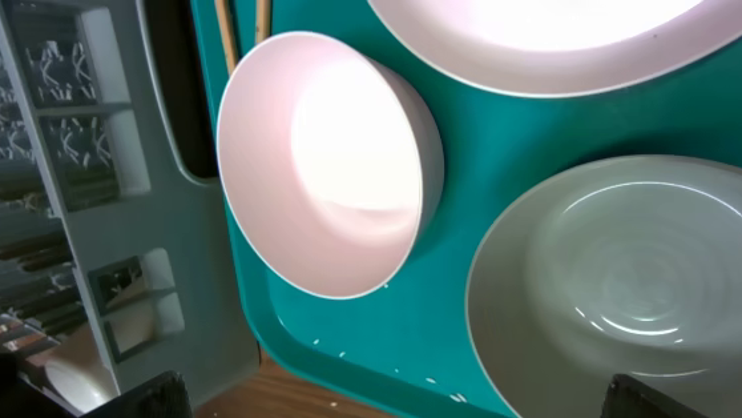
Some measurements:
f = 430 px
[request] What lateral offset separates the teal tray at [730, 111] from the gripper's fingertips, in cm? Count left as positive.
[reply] -11.6
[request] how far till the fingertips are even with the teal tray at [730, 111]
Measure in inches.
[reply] 3.2
